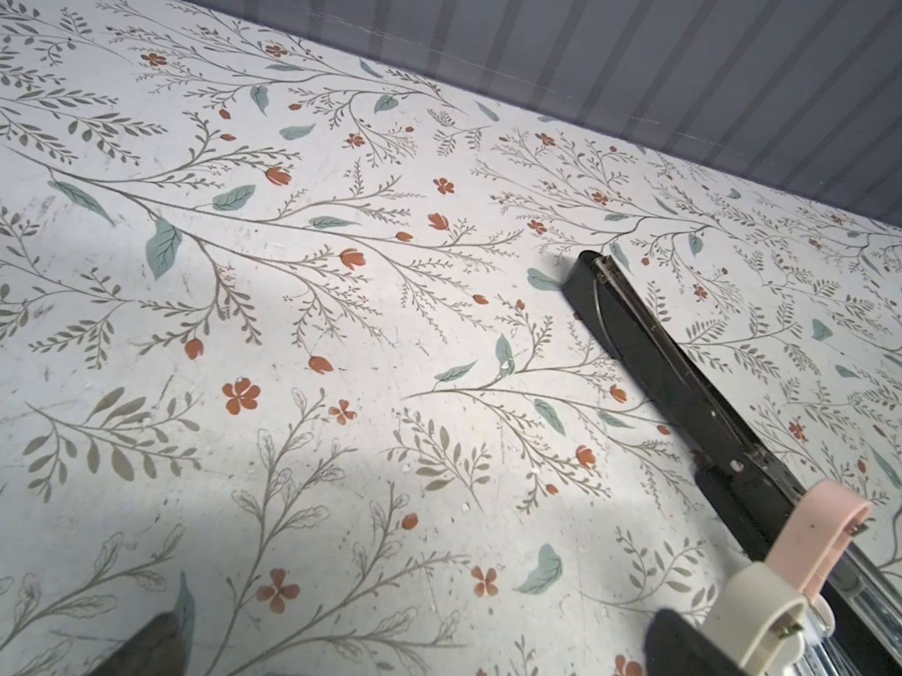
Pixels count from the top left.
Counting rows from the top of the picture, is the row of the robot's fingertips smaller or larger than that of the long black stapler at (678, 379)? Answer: The row number is larger for the robot's fingertips.
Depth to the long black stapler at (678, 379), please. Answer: The camera is 26.2 cm from the long black stapler at (678, 379).
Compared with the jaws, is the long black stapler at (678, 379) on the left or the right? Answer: Right, as far as I can tell.
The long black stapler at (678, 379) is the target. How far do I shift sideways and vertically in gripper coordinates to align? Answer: The alignment correction needed for the long black stapler at (678, 379) in the gripper's own frame is 15.0 cm to the right and 3.4 cm down.
